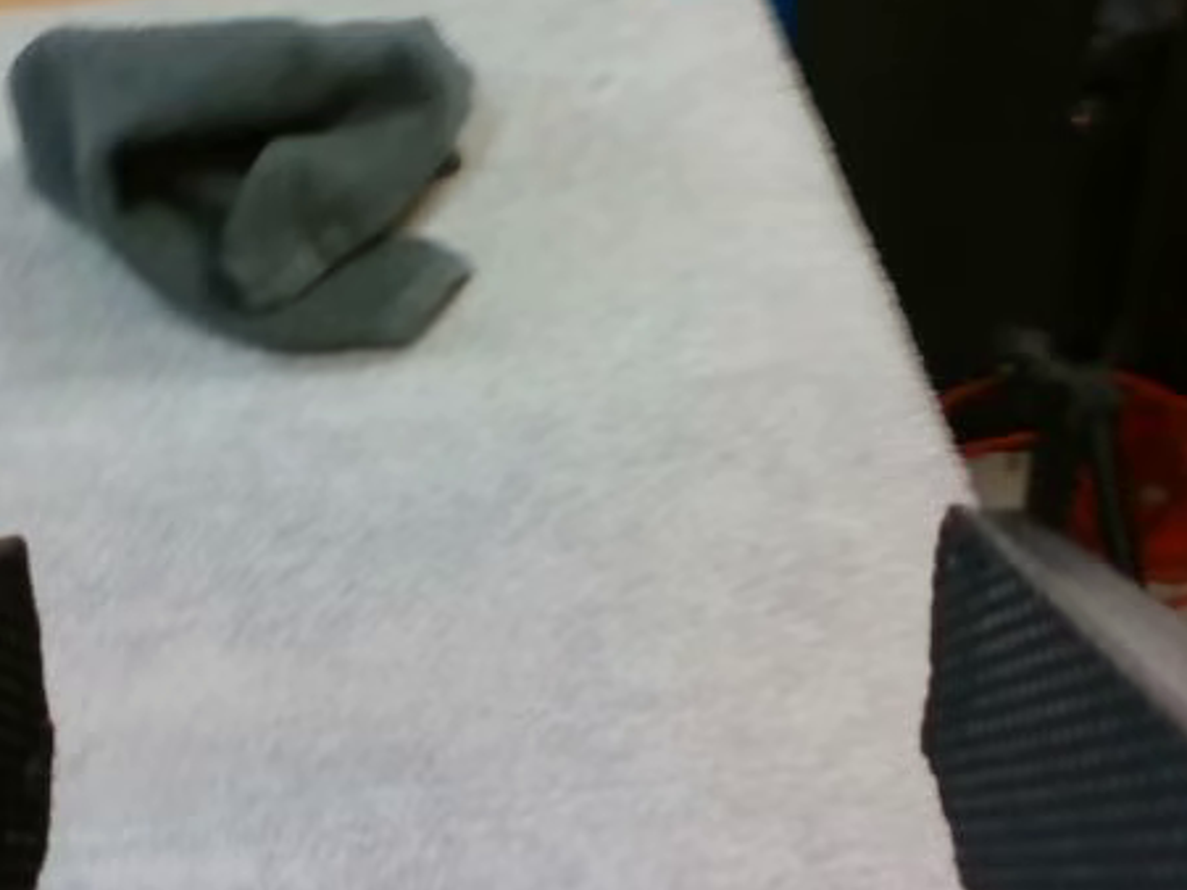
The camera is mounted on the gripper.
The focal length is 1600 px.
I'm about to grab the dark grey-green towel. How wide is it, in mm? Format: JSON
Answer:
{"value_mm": 145}
